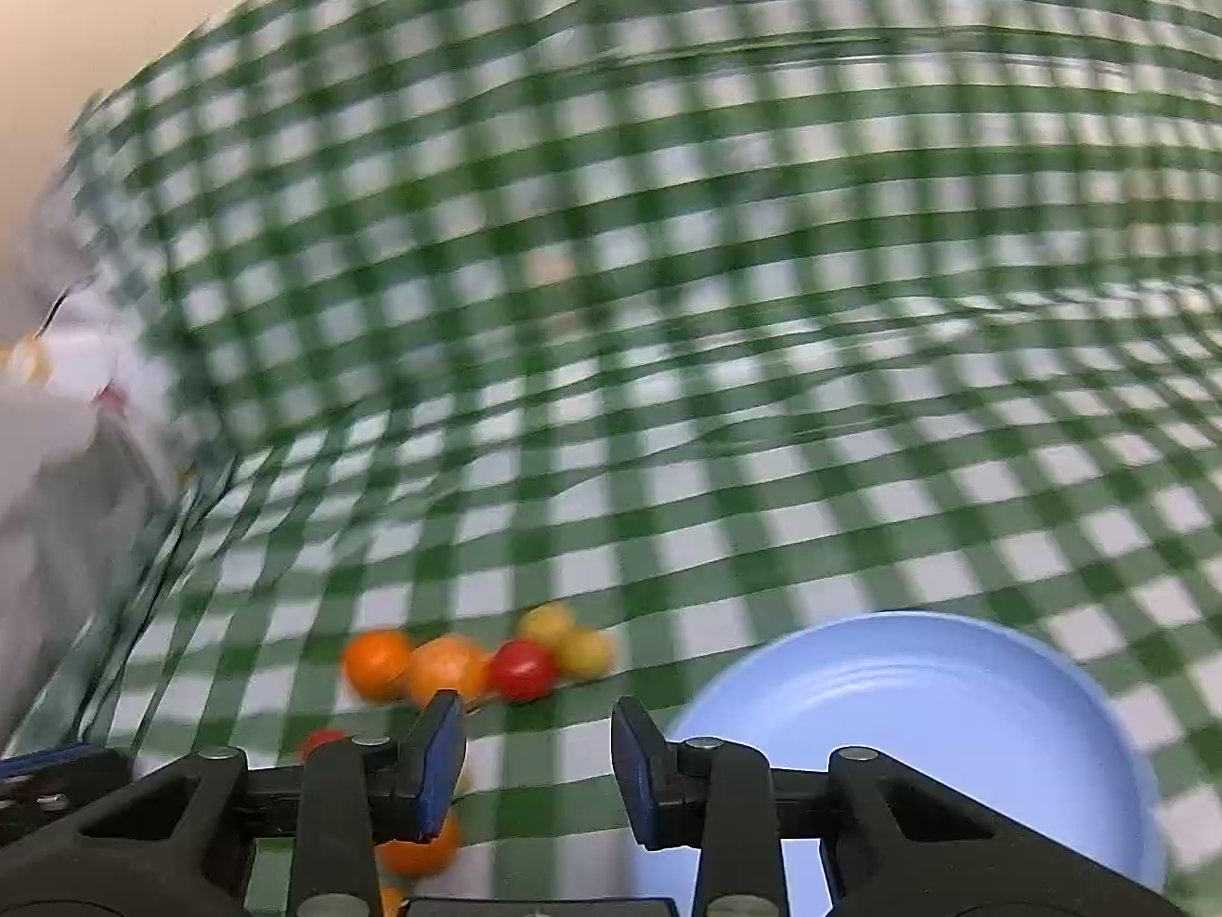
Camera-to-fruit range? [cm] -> 34.1cm
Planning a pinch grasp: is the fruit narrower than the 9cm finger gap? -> Yes
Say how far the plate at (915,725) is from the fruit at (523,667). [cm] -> 19.0cm
